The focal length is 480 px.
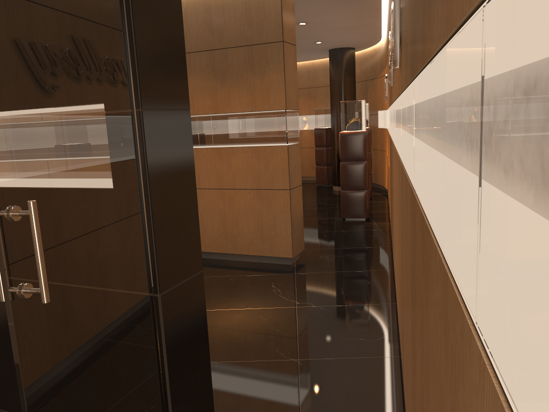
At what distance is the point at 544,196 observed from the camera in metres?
0.35

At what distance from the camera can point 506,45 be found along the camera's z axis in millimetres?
455

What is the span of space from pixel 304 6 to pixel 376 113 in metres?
5.00

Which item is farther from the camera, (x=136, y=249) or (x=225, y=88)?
(x=225, y=88)

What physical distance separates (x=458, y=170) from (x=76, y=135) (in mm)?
1418

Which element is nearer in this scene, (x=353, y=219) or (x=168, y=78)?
(x=168, y=78)

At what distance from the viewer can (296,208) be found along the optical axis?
5.77 metres

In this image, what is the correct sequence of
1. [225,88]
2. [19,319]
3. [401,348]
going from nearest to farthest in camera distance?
[19,319]
[401,348]
[225,88]

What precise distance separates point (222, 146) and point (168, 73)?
351 centimetres

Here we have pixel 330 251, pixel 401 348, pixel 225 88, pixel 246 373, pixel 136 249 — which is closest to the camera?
pixel 136 249

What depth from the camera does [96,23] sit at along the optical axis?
185 cm

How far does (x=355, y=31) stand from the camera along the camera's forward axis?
8968 mm

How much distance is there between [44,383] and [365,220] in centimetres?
689

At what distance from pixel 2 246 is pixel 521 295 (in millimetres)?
1400

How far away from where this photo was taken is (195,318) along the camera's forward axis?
102 inches

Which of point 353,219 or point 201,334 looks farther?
point 353,219

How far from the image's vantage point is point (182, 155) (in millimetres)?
2439

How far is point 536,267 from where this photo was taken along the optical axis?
0.37m

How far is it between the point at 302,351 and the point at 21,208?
2.62 meters

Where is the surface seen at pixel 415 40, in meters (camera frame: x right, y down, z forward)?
(0.47, -0.55, 1.59)

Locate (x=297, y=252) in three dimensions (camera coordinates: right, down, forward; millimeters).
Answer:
(287, 577, 5844)

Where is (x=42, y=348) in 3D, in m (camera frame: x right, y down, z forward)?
(-0.75, 0.46, 1.54)

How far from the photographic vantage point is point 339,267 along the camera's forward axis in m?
5.60
